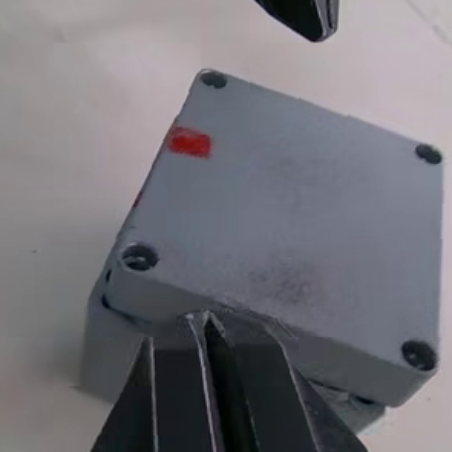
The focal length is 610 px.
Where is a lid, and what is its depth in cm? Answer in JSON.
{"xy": [305, 244], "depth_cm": 13.0}
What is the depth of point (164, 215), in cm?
12.8
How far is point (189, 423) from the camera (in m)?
0.07
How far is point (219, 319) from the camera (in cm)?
11.1
